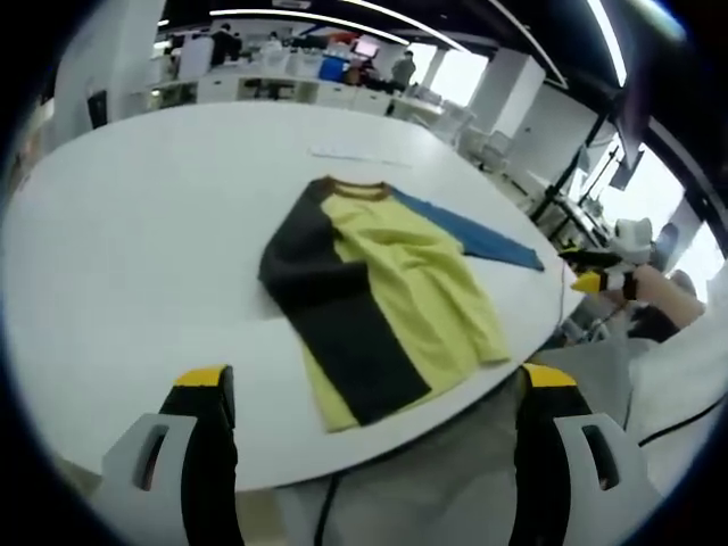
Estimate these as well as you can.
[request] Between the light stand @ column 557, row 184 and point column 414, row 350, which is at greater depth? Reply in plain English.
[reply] For the light stand @ column 557, row 184 versus point column 414, row 350, the deeper object is the light stand @ column 557, row 184.
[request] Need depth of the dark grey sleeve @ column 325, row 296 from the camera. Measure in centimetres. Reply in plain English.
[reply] The dark grey sleeve @ column 325, row 296 sits 26.4 cm from the camera.
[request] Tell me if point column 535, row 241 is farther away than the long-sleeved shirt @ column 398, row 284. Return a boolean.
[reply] True
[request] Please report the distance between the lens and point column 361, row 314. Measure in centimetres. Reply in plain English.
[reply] Point column 361, row 314 appears at a camera distance of 27.1 cm.
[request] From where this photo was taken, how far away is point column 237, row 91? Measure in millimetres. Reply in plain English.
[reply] In this image, the depth of point column 237, row 91 is roughly 1460 mm.
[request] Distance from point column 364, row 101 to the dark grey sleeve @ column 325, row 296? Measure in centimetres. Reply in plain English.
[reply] The distance separating the dark grey sleeve @ column 325, row 296 and point column 364, row 101 is roughly 248.5 cm.
